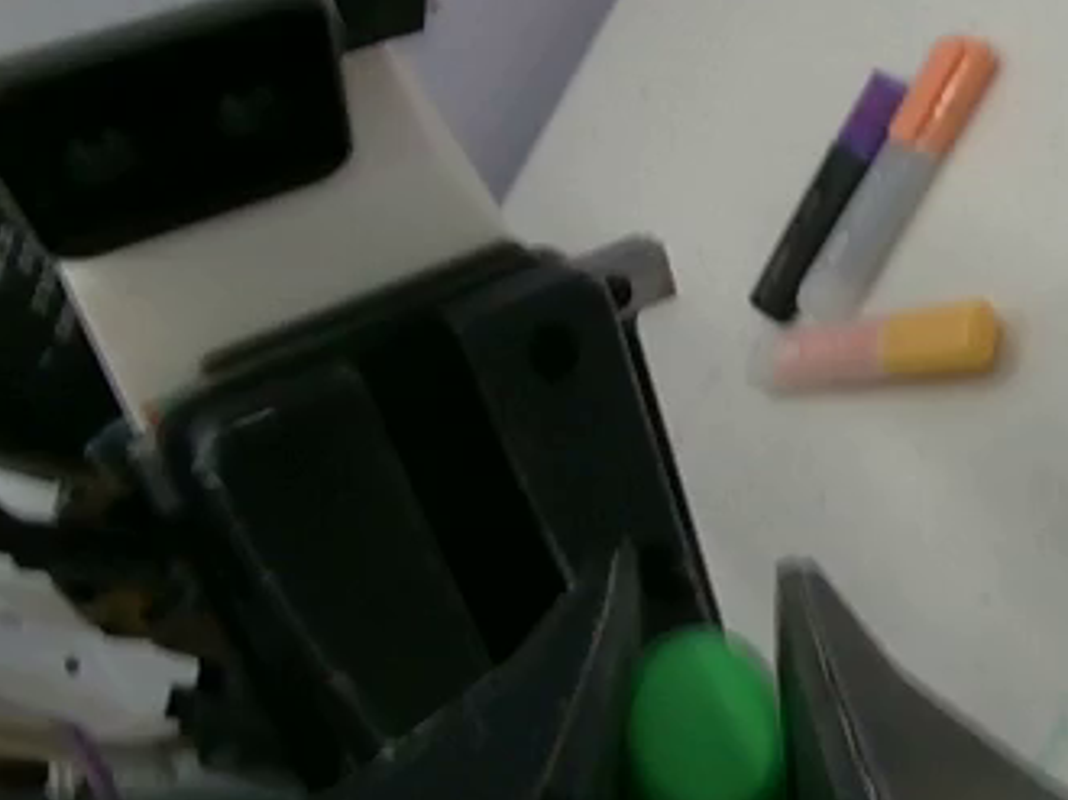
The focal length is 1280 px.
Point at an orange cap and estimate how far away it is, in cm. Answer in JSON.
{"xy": [959, 72], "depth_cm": 46.1}
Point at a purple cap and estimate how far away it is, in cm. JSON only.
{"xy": [878, 98], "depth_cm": 49.2}
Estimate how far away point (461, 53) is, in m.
0.731
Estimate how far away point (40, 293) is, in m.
0.216
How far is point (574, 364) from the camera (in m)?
0.170
